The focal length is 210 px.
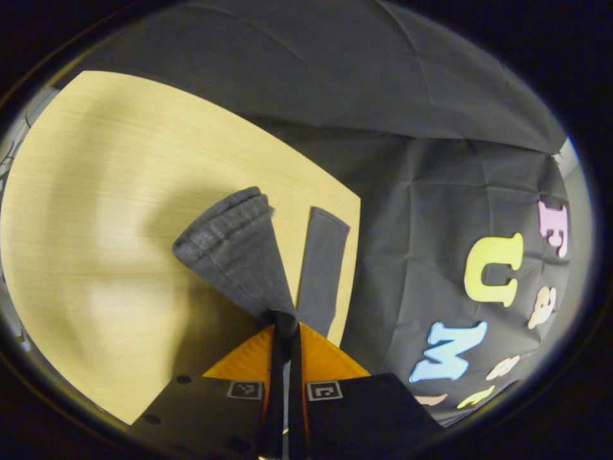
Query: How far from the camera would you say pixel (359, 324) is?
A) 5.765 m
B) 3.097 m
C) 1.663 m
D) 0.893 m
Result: D) 0.893 m
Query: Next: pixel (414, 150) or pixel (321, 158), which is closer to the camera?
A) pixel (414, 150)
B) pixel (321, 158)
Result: A) pixel (414, 150)
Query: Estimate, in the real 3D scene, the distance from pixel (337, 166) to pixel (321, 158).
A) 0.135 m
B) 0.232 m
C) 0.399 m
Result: A) 0.135 m
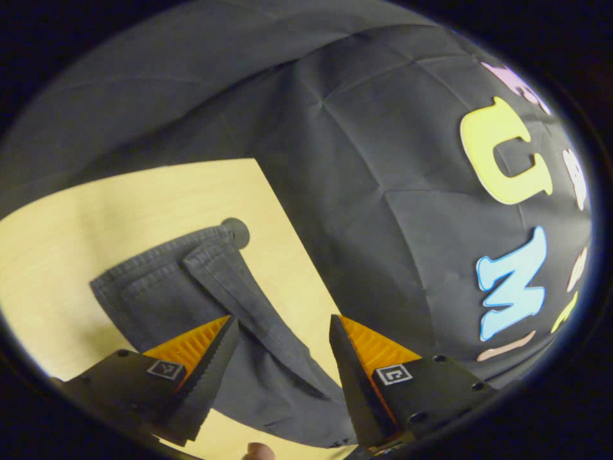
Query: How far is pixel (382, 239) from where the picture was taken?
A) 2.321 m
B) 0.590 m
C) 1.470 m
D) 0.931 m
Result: B) 0.590 m
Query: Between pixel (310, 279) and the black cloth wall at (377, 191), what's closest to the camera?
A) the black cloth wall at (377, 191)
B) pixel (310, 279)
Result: B) pixel (310, 279)
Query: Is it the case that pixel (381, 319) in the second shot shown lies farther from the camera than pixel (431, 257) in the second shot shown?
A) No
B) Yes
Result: B) Yes
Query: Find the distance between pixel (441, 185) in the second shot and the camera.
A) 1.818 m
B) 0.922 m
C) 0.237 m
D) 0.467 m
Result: D) 0.467 m
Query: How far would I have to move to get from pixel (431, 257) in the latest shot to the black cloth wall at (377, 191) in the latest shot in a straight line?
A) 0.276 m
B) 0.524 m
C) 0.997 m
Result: A) 0.276 m
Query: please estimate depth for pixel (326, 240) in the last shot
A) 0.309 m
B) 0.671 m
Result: B) 0.671 m
